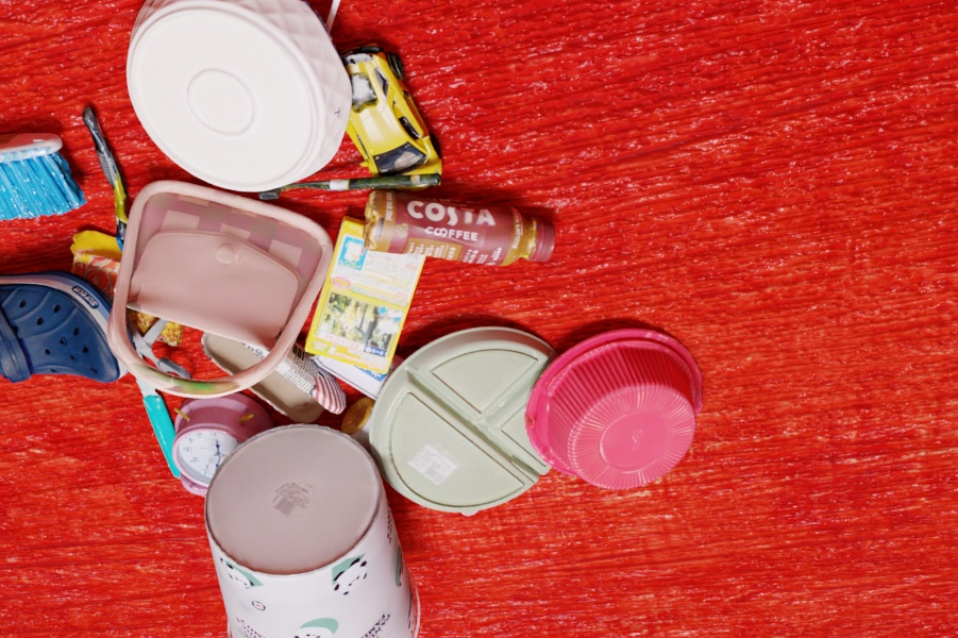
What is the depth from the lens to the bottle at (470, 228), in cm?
90.7
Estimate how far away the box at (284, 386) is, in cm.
102.4
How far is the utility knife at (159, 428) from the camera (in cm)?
113.9
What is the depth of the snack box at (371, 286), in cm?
95.9
